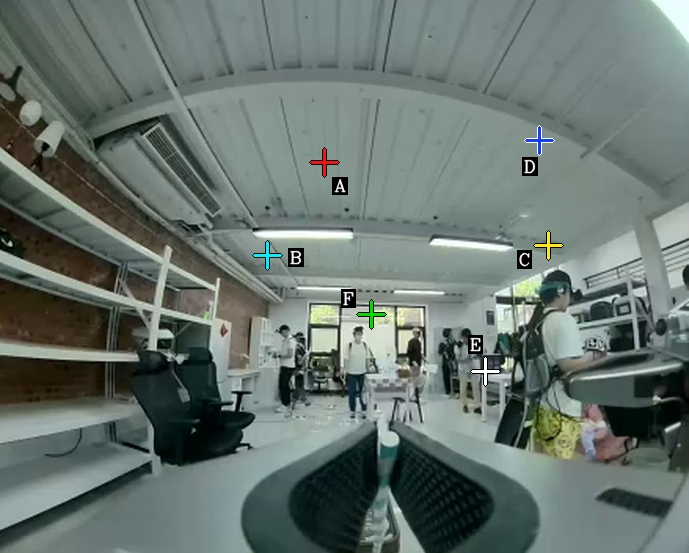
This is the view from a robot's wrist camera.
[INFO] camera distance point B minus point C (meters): 1.46
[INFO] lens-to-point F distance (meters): 4.96
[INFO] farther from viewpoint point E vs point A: point E
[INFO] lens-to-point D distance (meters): 1.54
